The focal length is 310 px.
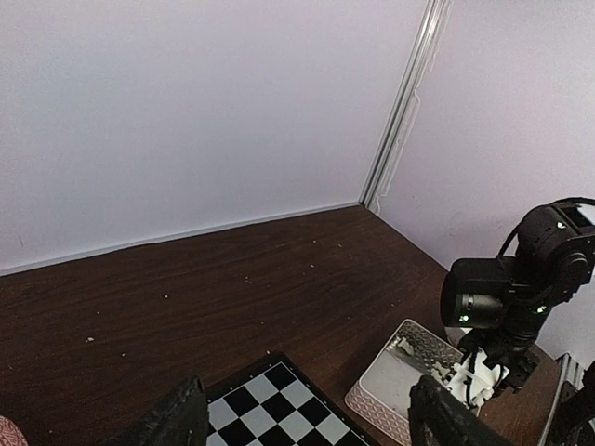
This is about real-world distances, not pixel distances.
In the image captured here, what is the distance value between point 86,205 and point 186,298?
23.8 cm

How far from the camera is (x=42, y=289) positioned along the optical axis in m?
0.366

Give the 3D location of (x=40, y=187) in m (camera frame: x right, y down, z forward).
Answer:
(-0.418, -0.071, 0.368)

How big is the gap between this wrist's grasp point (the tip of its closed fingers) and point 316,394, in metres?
0.307

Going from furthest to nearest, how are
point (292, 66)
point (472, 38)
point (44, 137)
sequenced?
point (472, 38) → point (292, 66) → point (44, 137)

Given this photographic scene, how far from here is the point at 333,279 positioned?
0.588 m

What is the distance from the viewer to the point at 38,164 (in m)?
0.350

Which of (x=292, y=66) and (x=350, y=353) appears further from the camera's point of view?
(x=292, y=66)

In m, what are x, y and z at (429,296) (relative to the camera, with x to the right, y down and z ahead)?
(0.259, 0.136, 0.615)

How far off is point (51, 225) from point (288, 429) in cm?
48.5

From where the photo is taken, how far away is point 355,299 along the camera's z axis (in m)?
0.556

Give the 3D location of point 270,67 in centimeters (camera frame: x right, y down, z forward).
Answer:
(-6.6, -30.4, 52.2)

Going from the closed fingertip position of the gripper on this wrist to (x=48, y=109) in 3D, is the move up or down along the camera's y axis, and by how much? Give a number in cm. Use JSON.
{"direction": "up", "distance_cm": 23.0}

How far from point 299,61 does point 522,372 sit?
627 mm

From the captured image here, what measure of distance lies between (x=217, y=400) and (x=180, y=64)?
48.1 centimetres

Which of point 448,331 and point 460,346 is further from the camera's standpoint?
point 448,331

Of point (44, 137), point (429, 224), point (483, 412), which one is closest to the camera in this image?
point (44, 137)

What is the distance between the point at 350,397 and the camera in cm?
36.1

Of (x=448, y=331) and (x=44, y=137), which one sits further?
(x=448, y=331)

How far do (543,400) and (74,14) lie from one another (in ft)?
3.270

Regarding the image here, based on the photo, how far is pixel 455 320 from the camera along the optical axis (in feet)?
0.880

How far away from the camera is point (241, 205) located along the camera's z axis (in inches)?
26.31

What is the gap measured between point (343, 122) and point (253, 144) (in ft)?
0.808

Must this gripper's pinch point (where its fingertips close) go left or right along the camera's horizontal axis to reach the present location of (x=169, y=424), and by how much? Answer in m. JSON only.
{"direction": "left", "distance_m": 0.036}

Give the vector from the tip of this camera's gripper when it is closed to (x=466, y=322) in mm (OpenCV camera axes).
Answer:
(153, 34, 174)

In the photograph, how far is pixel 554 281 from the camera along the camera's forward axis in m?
0.209

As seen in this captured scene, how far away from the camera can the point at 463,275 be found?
270mm
